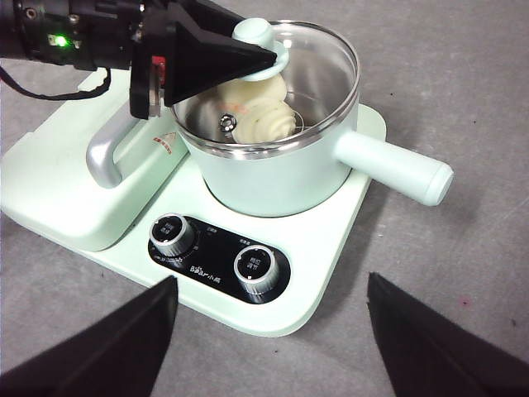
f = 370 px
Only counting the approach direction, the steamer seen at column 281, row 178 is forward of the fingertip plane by 0.169 m.
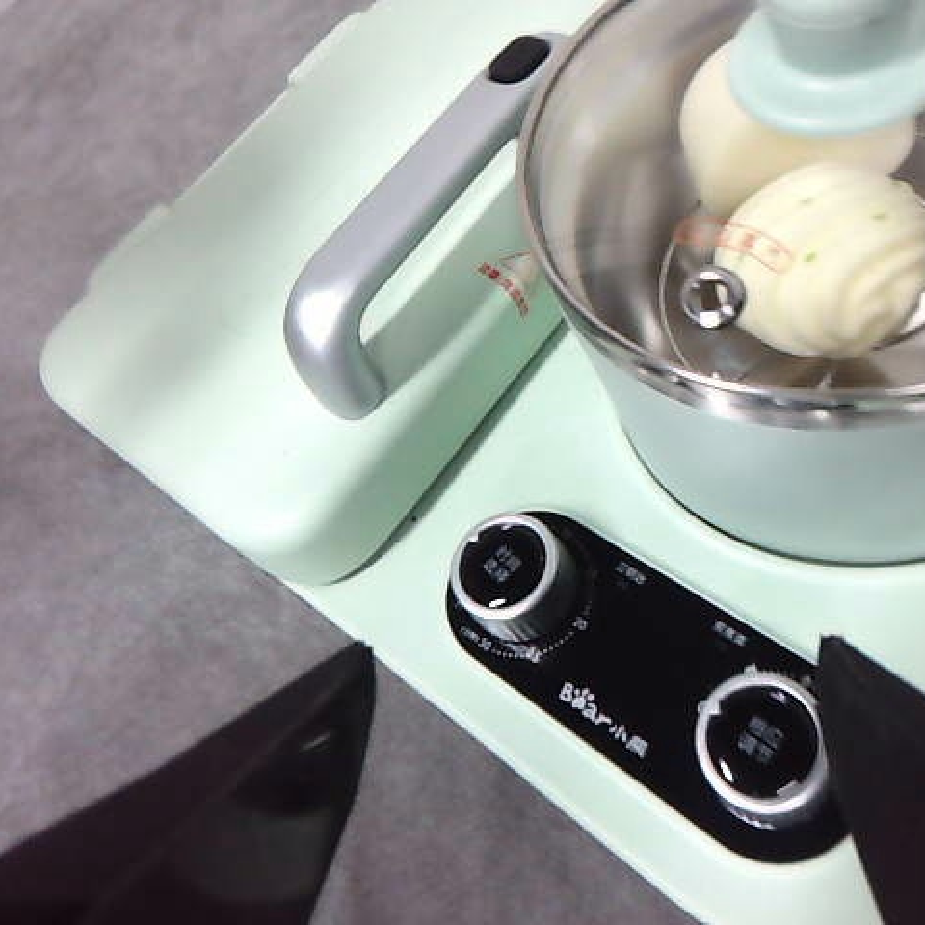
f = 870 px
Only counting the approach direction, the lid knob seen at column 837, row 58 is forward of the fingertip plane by 0.089 m.
